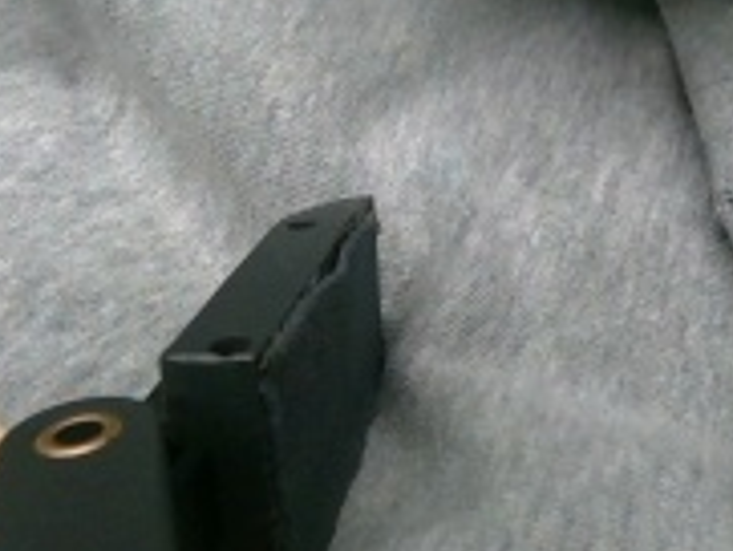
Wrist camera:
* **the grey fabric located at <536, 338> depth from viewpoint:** 9.0 centimeters.
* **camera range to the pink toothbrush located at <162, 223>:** Not found.
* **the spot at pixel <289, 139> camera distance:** 9.9 centimeters.
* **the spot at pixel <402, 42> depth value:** 10.3 centimeters.
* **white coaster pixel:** White coaster not visible.
